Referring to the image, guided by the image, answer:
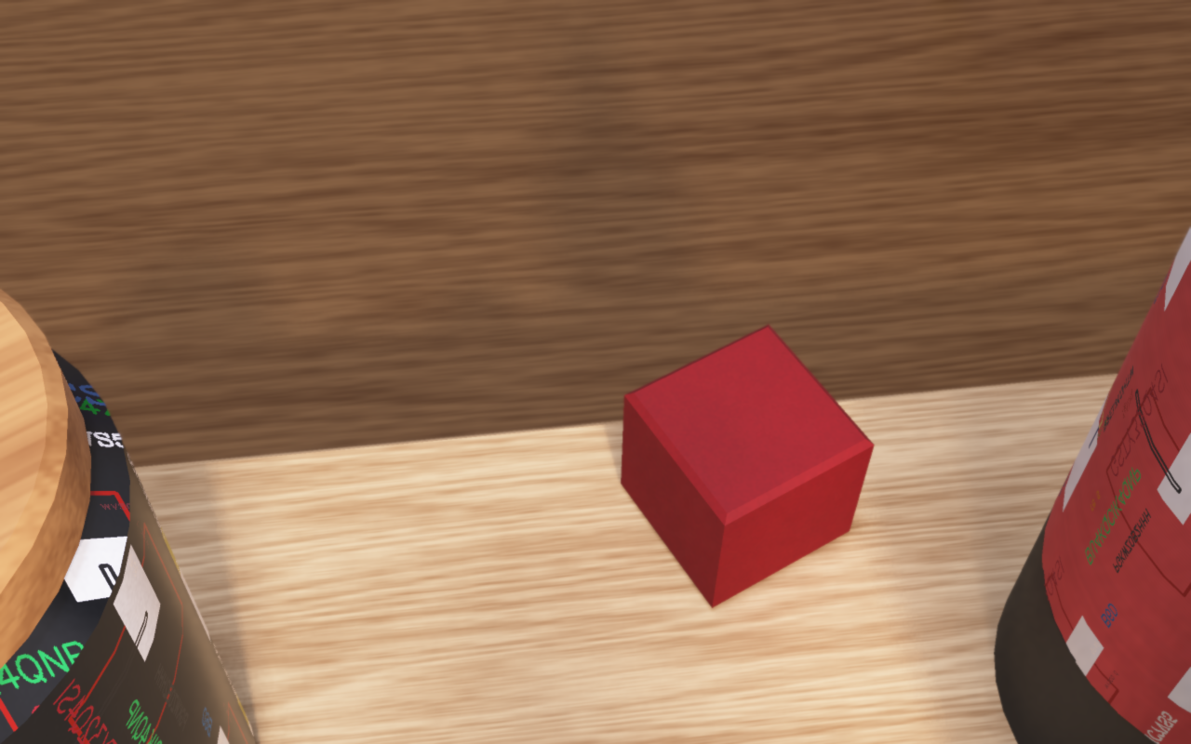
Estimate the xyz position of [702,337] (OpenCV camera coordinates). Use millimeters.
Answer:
(90, -29, 1205)

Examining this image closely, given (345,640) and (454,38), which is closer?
(345,640)

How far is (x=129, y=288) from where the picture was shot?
123.2cm

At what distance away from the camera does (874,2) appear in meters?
1.471

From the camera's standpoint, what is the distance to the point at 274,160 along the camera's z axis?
1327mm

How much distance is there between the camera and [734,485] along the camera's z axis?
0.929ft

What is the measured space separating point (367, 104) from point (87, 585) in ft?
4.031

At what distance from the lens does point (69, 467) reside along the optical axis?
0.598ft

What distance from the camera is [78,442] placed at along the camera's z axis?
0.618 feet

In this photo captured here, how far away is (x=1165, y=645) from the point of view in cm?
23.1

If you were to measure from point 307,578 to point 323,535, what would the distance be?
0.037 ft

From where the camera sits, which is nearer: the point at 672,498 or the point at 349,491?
the point at 672,498

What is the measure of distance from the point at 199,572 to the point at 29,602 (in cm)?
13.8

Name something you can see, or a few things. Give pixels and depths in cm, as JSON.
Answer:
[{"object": "block", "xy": [742, 463], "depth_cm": 28.6}]

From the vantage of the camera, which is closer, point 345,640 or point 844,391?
point 345,640

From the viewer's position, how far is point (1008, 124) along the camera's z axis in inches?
53.69

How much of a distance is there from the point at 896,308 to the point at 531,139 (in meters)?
0.376

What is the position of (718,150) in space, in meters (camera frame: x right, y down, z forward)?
(0.115, -0.207, 1.340)
